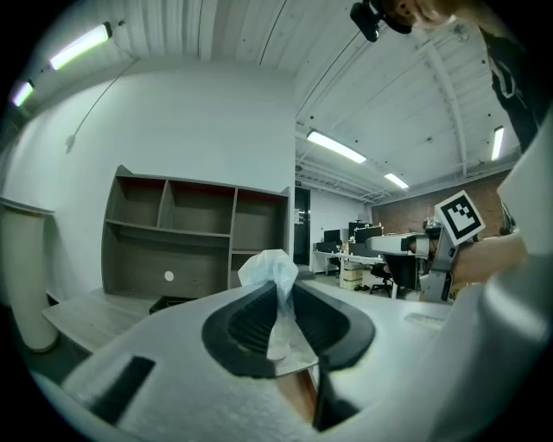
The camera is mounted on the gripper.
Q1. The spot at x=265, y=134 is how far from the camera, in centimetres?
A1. Approx. 77.5 centimetres.

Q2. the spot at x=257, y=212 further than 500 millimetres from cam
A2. Yes.

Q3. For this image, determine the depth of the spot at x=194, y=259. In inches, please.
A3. Approx. 21.2 inches.

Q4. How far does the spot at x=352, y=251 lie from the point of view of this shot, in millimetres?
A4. Approx. 2356 millimetres.

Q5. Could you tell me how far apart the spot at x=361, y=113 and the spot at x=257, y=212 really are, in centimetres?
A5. Approx. 217.7 centimetres.

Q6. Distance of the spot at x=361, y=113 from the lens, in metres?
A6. Approx. 1.413 metres.

